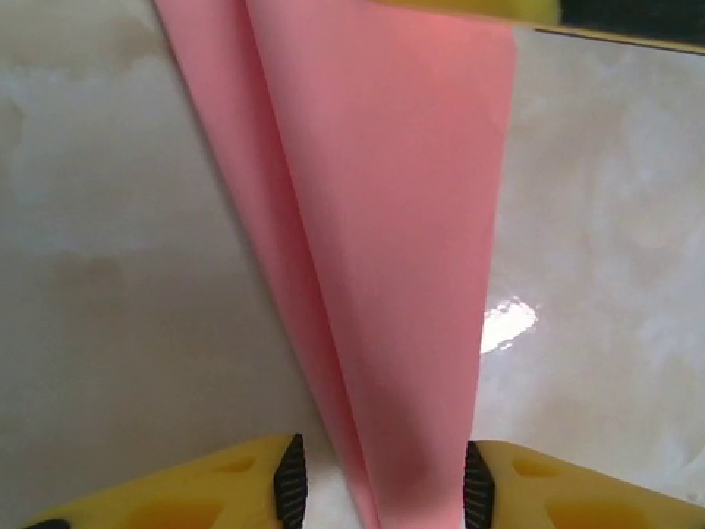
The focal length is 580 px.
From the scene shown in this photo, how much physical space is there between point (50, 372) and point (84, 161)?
0.034 metres

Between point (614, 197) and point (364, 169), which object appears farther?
point (614, 197)

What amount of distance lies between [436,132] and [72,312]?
0.070m

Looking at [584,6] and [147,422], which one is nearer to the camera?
[584,6]

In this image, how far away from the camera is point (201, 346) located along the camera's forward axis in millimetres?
101

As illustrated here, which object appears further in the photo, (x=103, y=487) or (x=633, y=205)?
(x=633, y=205)

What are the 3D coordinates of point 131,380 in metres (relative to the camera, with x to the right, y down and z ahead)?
(-0.037, 0.019, 0.098)

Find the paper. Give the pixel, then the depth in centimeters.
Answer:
[377, 236], 10.7 centimeters

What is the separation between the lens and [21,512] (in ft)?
0.312

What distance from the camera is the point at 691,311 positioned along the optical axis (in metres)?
0.140

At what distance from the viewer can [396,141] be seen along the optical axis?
0.105 metres

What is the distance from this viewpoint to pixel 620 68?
12.3 cm

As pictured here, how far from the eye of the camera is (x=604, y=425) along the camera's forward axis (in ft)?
0.443

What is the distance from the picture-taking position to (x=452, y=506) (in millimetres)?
121

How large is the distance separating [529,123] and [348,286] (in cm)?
5.1

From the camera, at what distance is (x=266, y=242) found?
0.335ft

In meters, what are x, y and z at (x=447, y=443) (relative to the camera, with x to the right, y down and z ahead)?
(0.020, 0.037, 0.119)

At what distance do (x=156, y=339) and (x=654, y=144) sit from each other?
114mm
